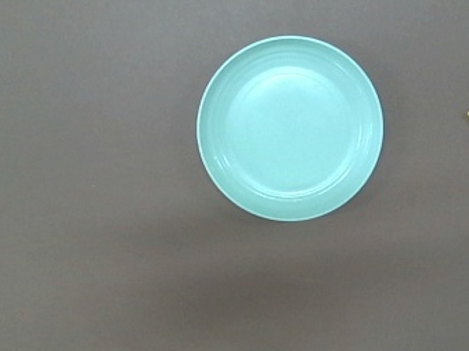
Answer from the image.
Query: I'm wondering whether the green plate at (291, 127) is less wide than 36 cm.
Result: Yes.
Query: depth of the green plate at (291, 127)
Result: The camera is 58.7 cm from the green plate at (291, 127).
